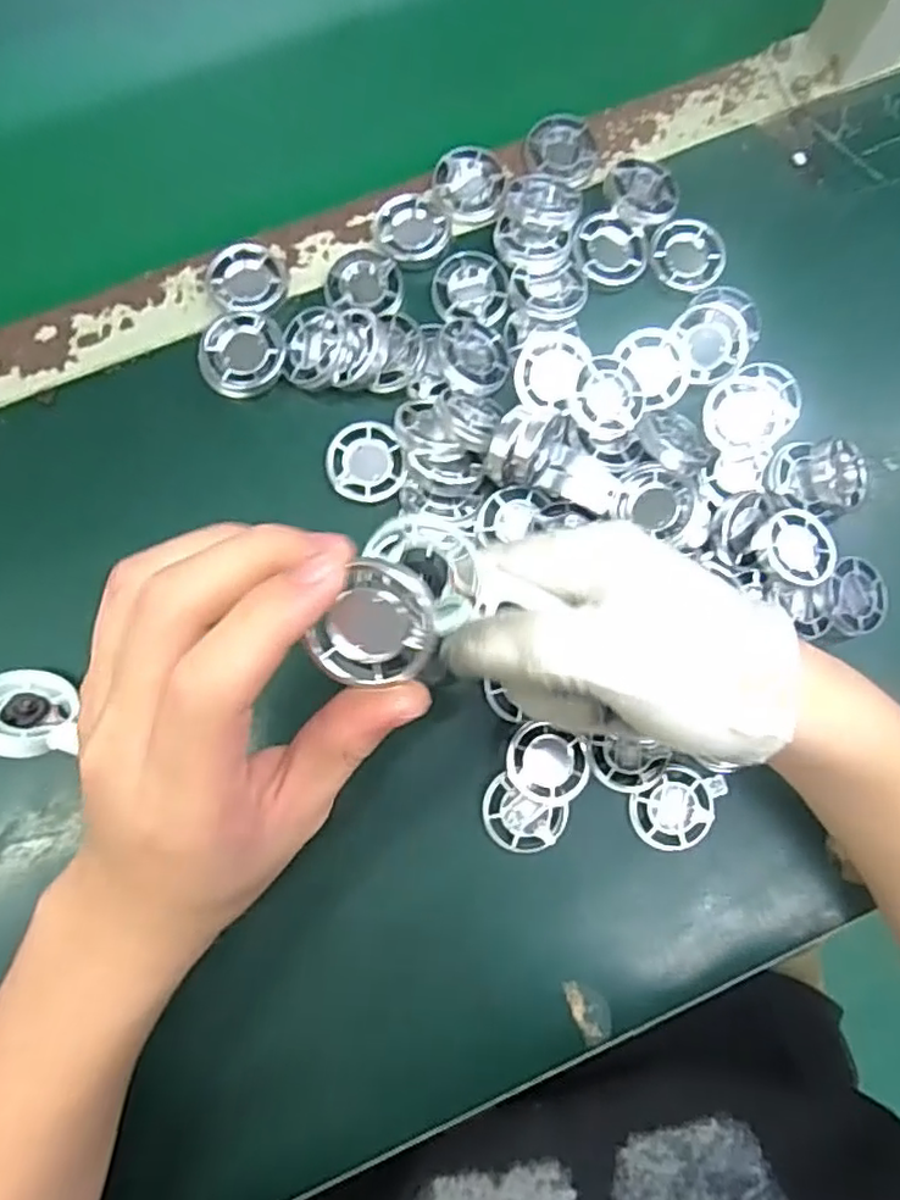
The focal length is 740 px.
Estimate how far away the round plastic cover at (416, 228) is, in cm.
38.8
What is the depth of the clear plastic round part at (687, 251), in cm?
38.7
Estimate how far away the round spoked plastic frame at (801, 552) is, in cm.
36.2
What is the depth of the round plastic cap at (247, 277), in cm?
37.9
